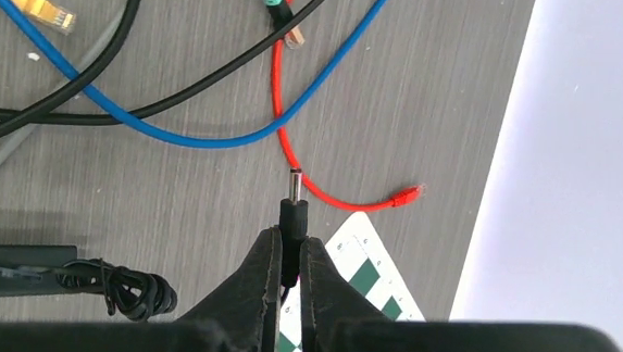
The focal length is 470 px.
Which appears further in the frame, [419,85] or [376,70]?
[419,85]

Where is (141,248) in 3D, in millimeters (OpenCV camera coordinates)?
(-113, 48, 308)

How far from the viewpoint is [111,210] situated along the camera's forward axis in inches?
11.36

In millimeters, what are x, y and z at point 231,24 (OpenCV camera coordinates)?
(-54, -100, 313)

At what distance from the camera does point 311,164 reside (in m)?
0.39

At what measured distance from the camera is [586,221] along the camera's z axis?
532 millimetres

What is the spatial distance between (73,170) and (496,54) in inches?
18.12

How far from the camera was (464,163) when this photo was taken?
550mm

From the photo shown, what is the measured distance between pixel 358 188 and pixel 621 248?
1.001ft

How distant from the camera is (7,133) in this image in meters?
0.22

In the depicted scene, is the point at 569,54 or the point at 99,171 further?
the point at 569,54

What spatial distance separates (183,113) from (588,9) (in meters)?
0.49

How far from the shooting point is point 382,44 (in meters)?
0.41

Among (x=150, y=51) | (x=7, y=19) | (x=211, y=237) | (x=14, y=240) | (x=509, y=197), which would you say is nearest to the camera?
(x=7, y=19)

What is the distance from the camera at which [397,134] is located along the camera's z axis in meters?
0.46

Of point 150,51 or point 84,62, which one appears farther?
point 150,51

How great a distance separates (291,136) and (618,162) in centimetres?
37.6

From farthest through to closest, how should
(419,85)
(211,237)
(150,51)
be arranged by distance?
(419,85) > (211,237) > (150,51)

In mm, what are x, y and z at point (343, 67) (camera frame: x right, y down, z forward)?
(26, -88, 389)

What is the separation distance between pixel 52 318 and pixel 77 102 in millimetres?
132

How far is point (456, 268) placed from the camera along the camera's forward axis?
599 mm

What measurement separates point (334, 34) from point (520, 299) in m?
0.41

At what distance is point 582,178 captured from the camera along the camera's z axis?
537mm
